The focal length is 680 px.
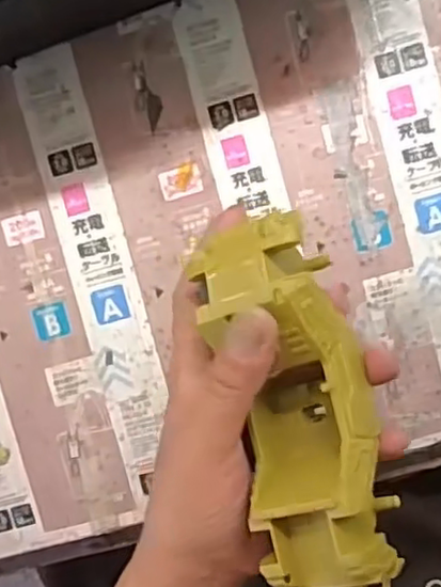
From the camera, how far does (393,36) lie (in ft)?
1.293

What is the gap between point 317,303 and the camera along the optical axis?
28.2 centimetres

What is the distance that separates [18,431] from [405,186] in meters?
0.265

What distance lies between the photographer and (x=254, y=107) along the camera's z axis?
405 mm

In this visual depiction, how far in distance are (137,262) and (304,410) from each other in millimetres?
145

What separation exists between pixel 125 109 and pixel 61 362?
14.8cm

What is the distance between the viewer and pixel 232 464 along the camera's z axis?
28.5 cm

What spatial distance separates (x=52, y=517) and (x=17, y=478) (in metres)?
0.031

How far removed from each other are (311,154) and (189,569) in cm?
23.4

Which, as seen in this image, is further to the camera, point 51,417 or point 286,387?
point 51,417

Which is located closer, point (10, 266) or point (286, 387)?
point (286, 387)

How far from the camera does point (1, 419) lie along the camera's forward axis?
1.367 feet

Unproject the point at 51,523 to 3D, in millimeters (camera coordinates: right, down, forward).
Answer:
(-101, 138, 409)

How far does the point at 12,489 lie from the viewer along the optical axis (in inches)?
16.29

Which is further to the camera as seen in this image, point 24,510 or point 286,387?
point 24,510

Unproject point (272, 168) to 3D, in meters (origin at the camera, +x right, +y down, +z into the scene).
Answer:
(0.030, -0.069, 0.400)

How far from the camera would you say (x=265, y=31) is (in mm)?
406

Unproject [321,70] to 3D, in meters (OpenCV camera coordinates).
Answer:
(0.058, -0.121, 0.400)

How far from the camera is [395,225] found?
385 mm

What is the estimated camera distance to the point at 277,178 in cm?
39.9

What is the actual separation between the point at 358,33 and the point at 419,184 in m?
0.088
